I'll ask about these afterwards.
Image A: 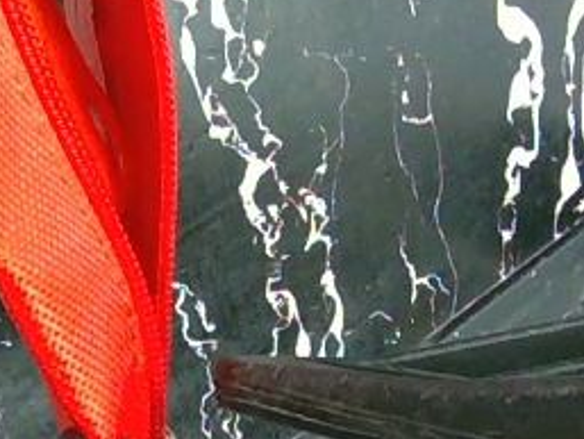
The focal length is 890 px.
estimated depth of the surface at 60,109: 117 millimetres
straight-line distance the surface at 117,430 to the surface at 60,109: 46 millimetres
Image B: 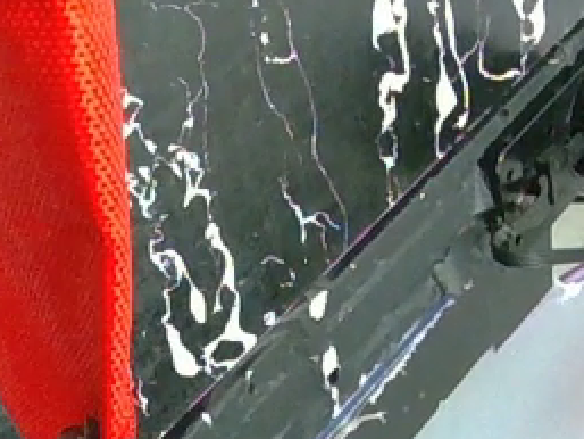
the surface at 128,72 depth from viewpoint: 280 millimetres
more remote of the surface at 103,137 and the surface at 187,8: the surface at 187,8
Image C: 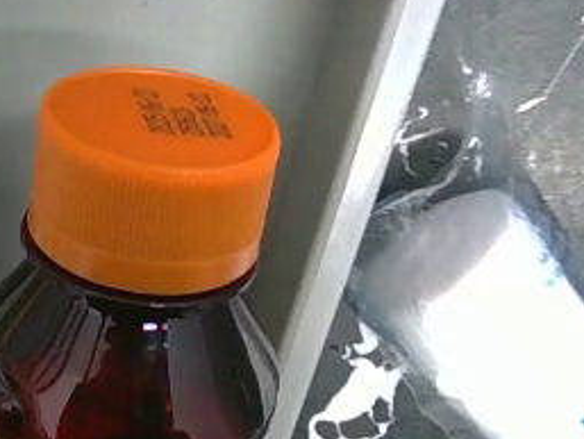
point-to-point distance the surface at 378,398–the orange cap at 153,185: 107 millimetres
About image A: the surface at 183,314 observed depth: 286 millimetres
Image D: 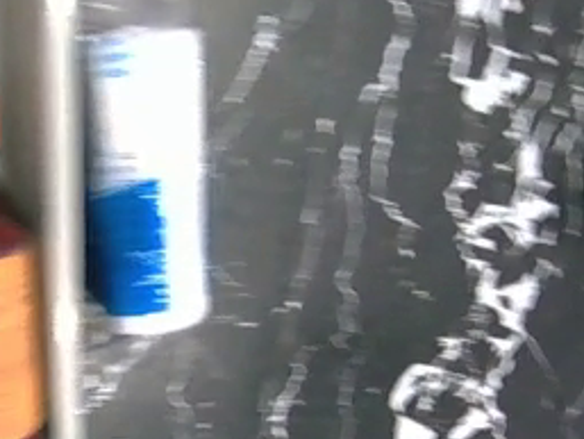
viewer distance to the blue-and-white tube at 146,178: 233 millimetres
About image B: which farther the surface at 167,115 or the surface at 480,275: the surface at 480,275
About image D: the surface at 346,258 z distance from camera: 313 millimetres
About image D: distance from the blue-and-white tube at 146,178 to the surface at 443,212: 135 millimetres
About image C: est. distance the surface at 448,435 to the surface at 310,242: 72 millimetres
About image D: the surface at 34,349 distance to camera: 219 millimetres
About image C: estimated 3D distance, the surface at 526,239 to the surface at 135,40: 71 millimetres
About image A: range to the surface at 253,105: 289 millimetres
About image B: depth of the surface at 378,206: 399 millimetres
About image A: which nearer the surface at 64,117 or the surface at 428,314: the surface at 64,117
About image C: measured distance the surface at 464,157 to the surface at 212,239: 80 millimetres
